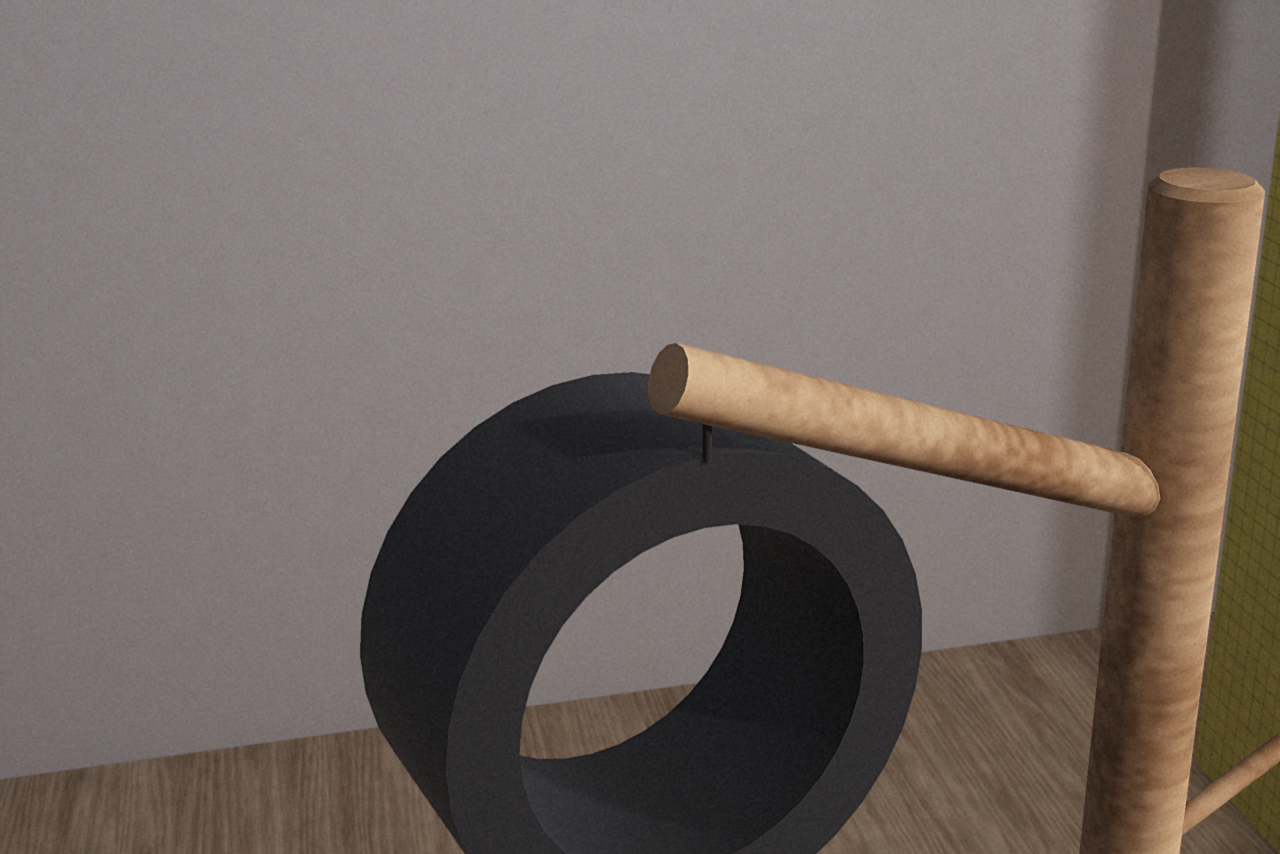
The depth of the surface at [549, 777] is 0.37 meters.
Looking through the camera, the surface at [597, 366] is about 2.60 meters away.
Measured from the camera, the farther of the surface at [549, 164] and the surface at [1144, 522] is the surface at [549, 164].
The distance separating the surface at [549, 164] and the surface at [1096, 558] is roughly 1.20 meters.
